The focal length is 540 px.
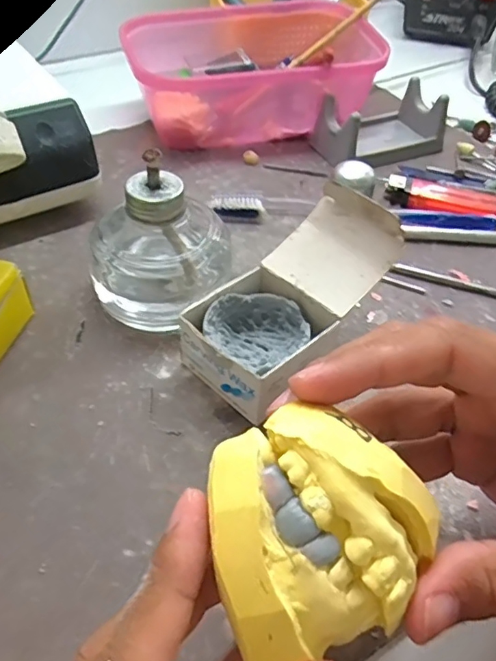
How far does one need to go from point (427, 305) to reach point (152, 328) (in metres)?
0.156

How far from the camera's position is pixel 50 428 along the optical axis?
0.248 meters

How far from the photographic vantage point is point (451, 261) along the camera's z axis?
0.340 metres

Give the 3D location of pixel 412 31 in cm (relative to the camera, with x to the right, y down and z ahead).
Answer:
(18.4, -33.5, 61.0)

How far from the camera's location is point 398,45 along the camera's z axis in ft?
2.042

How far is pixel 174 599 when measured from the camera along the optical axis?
12.0 cm

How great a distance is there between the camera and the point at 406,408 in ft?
0.622

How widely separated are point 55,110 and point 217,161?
13.0 centimetres

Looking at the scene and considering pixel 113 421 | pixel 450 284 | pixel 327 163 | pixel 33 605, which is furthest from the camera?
pixel 327 163

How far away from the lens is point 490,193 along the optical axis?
0.383 metres

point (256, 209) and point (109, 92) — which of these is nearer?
point (256, 209)

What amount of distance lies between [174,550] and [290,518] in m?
0.028

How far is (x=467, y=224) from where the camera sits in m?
0.354

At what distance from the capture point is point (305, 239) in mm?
278

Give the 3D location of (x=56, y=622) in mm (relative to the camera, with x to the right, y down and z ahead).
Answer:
(-68, 104, 193)

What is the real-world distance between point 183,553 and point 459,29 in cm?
64.5

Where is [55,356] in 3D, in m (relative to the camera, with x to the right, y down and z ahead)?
(-0.097, 0.013, 0.275)

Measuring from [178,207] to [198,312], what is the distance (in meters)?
0.055

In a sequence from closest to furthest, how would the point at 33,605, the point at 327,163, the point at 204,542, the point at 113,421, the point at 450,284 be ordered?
1. the point at 204,542
2. the point at 33,605
3. the point at 113,421
4. the point at 450,284
5. the point at 327,163

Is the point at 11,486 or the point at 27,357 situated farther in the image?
the point at 27,357

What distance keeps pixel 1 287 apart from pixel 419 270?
232mm

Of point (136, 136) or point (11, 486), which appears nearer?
point (11, 486)

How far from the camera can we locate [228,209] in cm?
35.1
